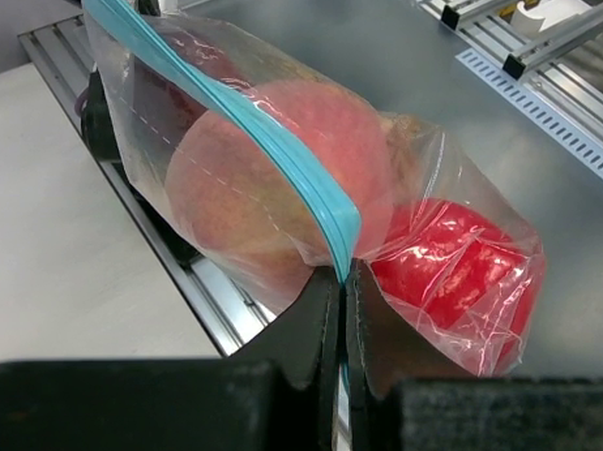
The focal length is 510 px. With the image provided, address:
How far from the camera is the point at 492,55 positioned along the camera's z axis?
69.8cm

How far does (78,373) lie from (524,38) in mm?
822

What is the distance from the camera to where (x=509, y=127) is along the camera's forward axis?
62.5 centimetres

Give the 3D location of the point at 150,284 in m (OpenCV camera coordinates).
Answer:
(-0.142, 0.056, 0.496)

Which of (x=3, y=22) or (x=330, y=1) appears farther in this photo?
(x=330, y=1)

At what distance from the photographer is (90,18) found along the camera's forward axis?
16.1 cm

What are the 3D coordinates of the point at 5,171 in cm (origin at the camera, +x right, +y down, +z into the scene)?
(-31.3, -5.8, 55.9)

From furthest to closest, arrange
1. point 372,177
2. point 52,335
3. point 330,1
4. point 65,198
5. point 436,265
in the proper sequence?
1. point 330,1
2. point 65,198
3. point 52,335
4. point 436,265
5. point 372,177

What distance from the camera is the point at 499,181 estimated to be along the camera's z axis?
1.893 ft

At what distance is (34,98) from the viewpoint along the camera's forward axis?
0.618m

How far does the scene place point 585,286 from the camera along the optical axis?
20.04 inches

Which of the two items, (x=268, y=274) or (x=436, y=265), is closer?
(x=268, y=274)

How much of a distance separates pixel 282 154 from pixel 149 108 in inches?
2.26

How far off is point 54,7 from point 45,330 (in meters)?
0.439

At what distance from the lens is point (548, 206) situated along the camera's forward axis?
1.842 feet

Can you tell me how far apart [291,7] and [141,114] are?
0.635 meters

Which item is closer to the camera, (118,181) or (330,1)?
(118,181)

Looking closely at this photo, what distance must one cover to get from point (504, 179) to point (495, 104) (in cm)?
12.4

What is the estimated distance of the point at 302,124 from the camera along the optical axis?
142 mm

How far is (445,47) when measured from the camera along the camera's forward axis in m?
0.701

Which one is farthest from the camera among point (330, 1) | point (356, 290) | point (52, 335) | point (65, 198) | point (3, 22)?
point (330, 1)

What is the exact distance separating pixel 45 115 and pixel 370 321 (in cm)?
61.2

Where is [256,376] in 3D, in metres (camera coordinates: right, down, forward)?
(-0.003, 0.011, 0.038)
